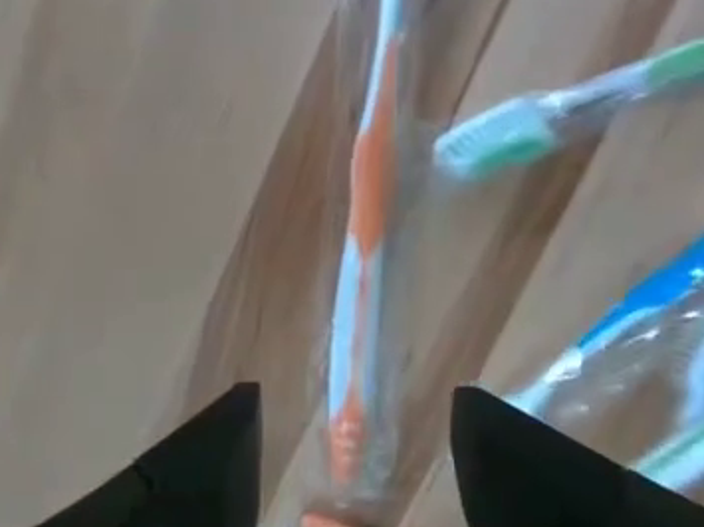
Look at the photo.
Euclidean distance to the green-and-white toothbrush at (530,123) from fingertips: 12 cm.
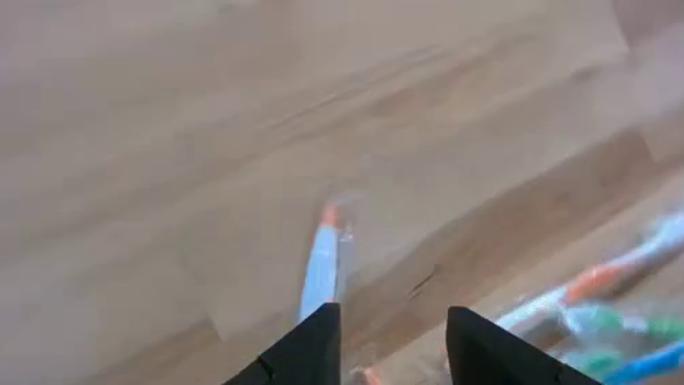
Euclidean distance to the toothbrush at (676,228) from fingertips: 26 cm.
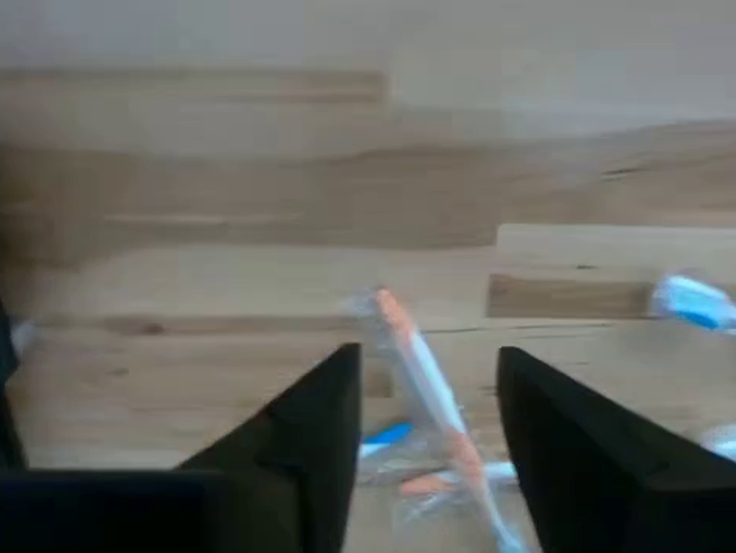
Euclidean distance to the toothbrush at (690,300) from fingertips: 17 cm.
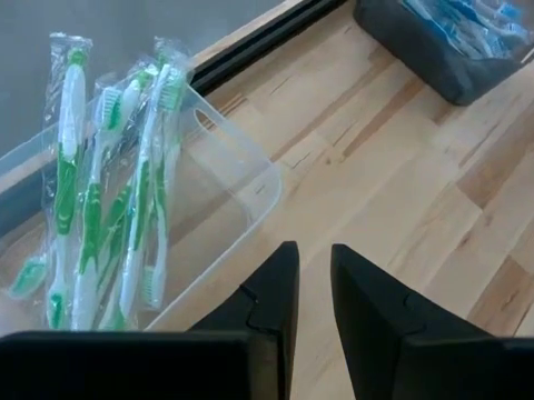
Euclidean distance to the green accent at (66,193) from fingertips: 20 cm.
